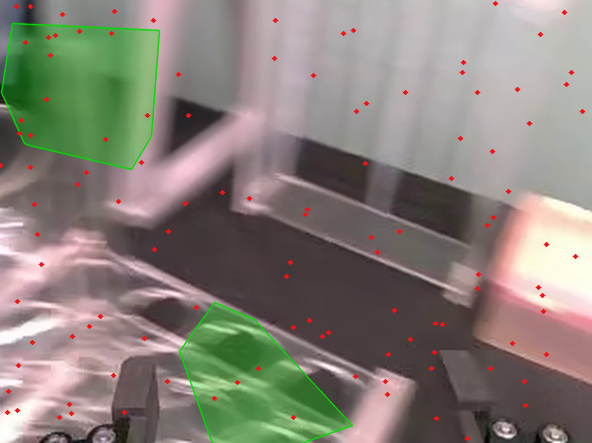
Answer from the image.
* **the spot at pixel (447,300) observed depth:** 42 cm.
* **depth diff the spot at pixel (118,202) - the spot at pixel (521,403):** 8 cm.
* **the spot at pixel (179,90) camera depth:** 98 cm.
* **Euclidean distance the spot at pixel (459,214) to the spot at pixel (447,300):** 11 cm.
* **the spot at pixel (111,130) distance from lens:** 56 cm.
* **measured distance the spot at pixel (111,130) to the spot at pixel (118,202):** 13 cm.
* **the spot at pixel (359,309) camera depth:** 40 cm.
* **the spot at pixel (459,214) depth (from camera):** 50 cm.
